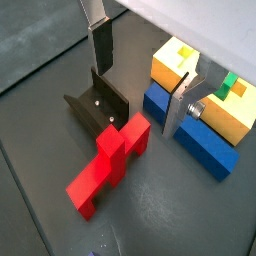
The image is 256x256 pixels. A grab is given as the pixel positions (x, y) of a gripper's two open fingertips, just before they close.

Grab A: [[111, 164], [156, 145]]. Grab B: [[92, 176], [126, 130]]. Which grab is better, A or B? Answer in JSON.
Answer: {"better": "B", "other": "finger_hits_object"}

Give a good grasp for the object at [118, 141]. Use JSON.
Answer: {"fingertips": [[99, 132], [126, 174]]}

